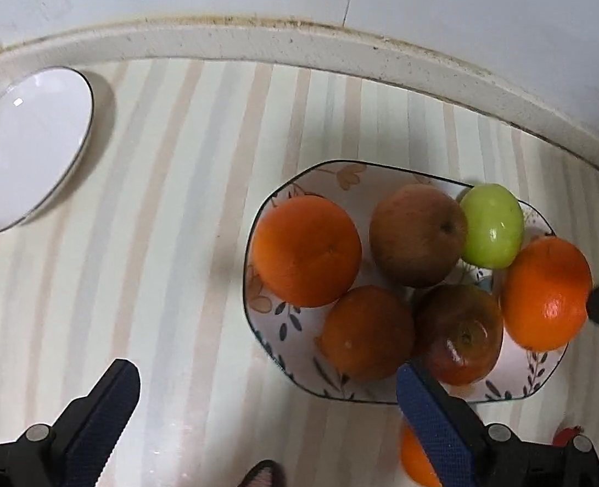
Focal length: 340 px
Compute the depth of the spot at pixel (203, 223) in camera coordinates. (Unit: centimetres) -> Roughly 23.5 centimetres from the viewpoint.
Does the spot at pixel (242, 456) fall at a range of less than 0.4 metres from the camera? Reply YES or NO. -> YES
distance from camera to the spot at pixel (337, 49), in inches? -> Looks like 10.1 inches.
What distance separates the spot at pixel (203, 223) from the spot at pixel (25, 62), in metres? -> They're about 0.299 metres apart.
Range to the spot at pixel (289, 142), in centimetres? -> About 25.9 centimetres from the camera.
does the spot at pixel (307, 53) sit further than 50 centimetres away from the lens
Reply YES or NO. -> NO
